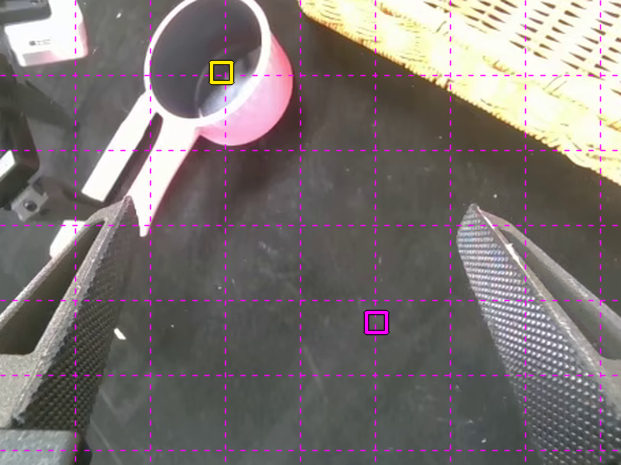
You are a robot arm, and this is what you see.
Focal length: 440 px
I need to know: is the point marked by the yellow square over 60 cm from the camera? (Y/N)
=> N
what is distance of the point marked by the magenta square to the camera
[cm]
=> 26.5 cm
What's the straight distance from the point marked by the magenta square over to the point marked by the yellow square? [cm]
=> 21.0 cm
